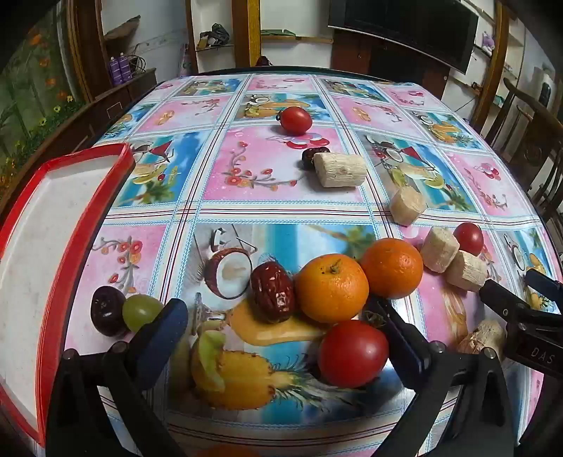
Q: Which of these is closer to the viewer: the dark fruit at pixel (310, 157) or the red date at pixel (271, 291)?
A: the red date
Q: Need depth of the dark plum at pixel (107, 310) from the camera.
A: ~8.8cm
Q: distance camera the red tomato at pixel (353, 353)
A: ~7.6cm
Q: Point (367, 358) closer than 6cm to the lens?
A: no
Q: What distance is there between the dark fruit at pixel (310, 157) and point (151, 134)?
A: ~22.1cm
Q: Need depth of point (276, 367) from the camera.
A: ~9.5cm
